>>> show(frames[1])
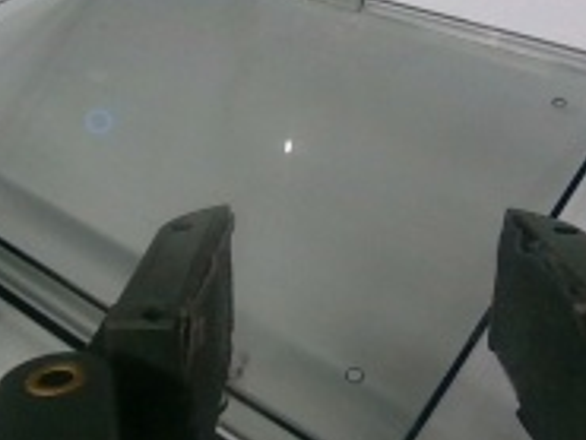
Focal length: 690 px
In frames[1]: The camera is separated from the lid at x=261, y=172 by 18.7 cm.
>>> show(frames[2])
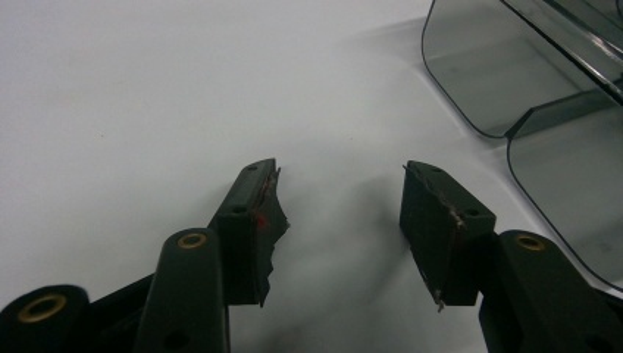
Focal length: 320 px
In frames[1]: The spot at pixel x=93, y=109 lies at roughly 21.6 cm from the camera.
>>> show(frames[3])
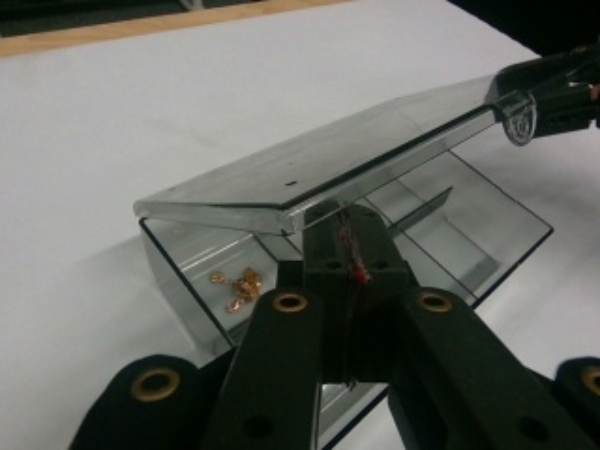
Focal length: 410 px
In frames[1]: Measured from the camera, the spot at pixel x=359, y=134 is 18.4 cm away.
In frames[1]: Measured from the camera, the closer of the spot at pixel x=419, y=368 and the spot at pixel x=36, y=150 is the spot at pixel x=419, y=368.
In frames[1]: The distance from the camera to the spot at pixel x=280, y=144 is 19.0 cm.
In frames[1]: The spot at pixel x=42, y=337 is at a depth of 17.5 cm.
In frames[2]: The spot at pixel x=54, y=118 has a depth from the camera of 12.9 cm.
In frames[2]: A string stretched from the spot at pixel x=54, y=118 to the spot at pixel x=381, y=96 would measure 13.5 cm.
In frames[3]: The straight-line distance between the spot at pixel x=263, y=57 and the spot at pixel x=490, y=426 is 38.5 cm.
